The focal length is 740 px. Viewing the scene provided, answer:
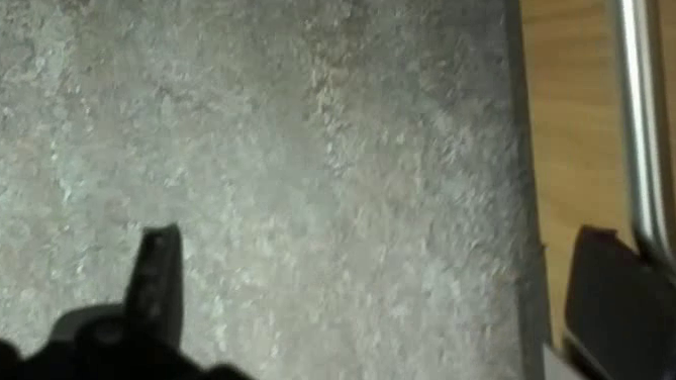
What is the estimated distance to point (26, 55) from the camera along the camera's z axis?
851 millimetres

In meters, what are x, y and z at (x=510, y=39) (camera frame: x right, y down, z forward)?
(0.203, -0.181, 0.921)

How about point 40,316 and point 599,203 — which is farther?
point 40,316

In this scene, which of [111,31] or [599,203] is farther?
[111,31]

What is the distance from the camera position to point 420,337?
96.2 centimetres

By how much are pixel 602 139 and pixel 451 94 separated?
25.7cm

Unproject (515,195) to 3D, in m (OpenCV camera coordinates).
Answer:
(0.214, 0.006, 0.951)

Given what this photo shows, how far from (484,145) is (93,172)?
48.0 centimetres

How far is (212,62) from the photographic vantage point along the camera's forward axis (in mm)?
879

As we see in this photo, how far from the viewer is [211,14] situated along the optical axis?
0.871m

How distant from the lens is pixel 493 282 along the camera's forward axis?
0.964m

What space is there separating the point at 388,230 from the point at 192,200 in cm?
24.5

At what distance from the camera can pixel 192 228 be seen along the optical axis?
90.6 centimetres

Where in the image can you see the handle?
(638, 51)

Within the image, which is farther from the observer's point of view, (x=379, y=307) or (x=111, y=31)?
(x=379, y=307)

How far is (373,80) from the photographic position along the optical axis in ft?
2.973

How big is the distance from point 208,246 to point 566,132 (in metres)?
0.427

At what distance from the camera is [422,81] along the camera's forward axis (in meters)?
0.914
